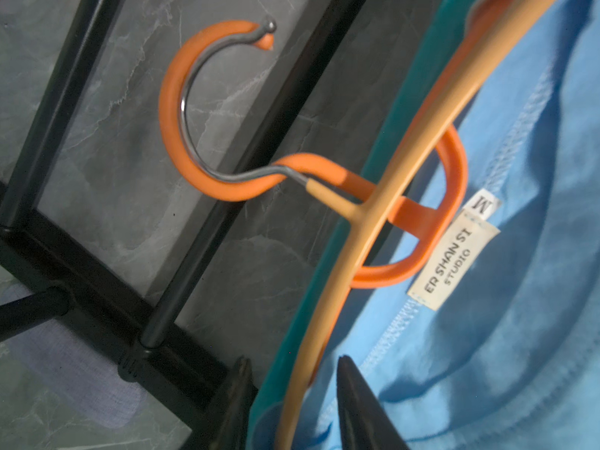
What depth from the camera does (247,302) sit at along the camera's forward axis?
22.0 cm

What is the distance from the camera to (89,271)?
0.22 metres

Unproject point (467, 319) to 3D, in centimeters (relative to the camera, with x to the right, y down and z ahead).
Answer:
(6.8, 3.6, 10.2)

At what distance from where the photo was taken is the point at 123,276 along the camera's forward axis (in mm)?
233

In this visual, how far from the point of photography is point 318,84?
7.51 inches

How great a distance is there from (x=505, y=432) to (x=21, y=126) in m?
0.40

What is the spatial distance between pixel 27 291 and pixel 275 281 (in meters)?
0.22

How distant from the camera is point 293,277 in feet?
0.69

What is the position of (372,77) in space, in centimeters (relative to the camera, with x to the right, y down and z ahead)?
(5.3, -10.1, 18.5)

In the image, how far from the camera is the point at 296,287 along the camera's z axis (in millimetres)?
212

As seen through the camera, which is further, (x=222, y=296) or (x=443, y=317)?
(x=222, y=296)

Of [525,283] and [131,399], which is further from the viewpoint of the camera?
[131,399]

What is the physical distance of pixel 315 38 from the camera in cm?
15.9

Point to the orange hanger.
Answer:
[390,187]

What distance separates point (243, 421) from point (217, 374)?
151 millimetres

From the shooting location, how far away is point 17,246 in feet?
0.68

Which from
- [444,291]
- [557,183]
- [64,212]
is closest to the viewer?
[557,183]

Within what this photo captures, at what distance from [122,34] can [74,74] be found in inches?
1.97
